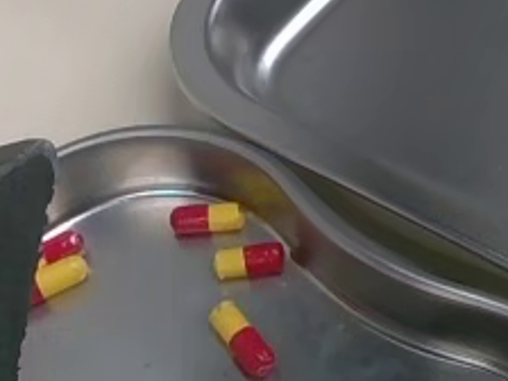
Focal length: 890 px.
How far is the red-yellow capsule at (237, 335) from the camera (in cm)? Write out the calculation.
True span ≈ 2.0 cm
Edge pixels: (216, 306), (267, 375)
Span in pixels = sqrt((267 - 216)^2 + (375 - 306)^2) = 86 px
Distance = focal length * true span / span in pixels = 890 * 2.0 / 86 = 20.7 cm
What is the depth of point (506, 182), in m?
0.24
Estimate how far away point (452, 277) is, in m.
0.21
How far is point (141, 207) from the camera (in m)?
0.24
